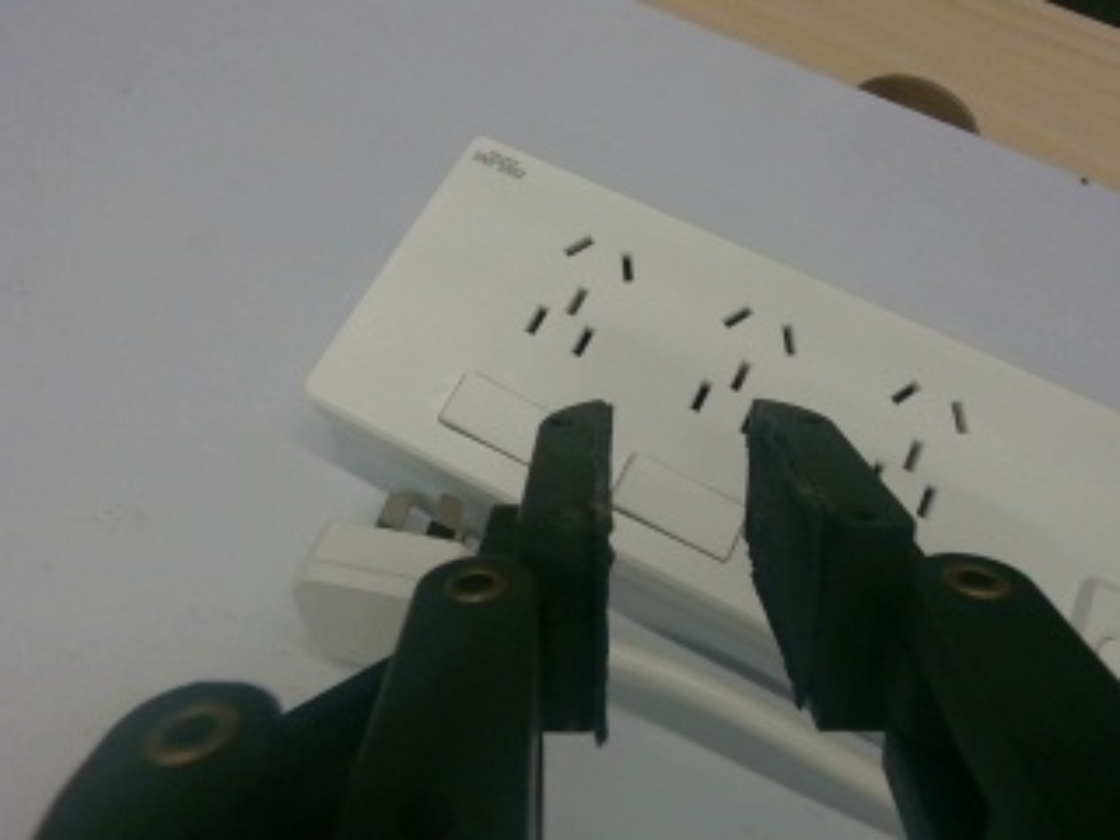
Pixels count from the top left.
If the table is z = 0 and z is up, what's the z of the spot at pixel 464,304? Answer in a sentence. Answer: Its height is 2.4 cm.
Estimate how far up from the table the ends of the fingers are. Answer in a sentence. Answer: The drop is 8.3 cm.
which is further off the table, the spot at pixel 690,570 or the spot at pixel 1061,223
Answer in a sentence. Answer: It's the spot at pixel 690,570.
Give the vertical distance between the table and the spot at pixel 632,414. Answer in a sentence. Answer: It's 2.4 cm up.
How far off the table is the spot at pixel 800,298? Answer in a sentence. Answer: It's 2.5 cm up.
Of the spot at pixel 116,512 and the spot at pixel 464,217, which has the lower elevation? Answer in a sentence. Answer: The spot at pixel 116,512 is lower.
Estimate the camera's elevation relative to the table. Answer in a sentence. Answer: The camera is at 19.1 cm.
